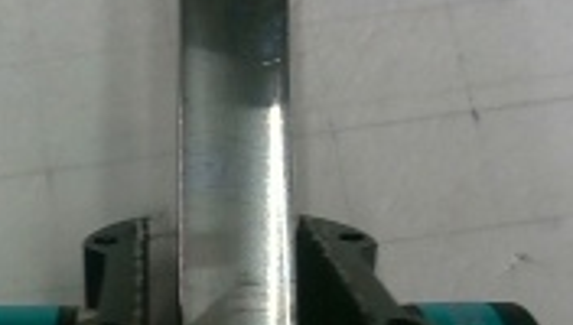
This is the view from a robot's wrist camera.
Let me check the distance from point x=170, y=206 to point x=138, y=17. In centimeters, please. A rough figure will do. Say it as you would aloud. three centimetres
Please report the distance between the lens and point x=118, y=69. In centimeters, please. A rough figure will do. Say it as you would aloud. twelve centimetres
Estimate how far from the lens point x=135, y=131 is. In centimeters, please. A rough figure will do. Say it as you would aloud. eleven centimetres
